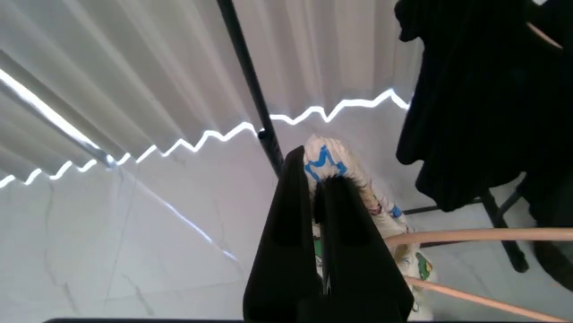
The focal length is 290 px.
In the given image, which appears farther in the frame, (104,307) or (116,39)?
(104,307)

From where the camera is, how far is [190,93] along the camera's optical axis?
118.0 centimetres

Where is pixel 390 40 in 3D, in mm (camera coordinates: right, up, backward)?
(383, 439, -1038)

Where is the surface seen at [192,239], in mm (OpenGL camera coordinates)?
(-416, -346, -1323)

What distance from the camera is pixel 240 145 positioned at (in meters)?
1.47

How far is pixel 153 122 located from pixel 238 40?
1.01 meters

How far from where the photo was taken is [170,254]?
4.300 ft

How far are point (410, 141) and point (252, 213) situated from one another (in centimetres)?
78.7

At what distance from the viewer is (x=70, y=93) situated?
1.09 meters

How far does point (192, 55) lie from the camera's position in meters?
1.01

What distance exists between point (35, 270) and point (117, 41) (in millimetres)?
1235

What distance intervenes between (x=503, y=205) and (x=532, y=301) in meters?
0.32

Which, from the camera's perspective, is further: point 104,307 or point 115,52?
point 104,307

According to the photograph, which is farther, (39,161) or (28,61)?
(39,161)

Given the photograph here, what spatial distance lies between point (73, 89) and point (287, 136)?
2.958 feet

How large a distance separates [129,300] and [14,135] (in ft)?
2.89

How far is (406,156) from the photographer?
83.3 centimetres

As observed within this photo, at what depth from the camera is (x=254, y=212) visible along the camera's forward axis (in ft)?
4.34

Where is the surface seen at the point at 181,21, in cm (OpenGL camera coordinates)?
(-32.0, 44.1, -89.6)

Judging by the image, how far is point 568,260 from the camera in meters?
0.88

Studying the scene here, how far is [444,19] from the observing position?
0.51 metres
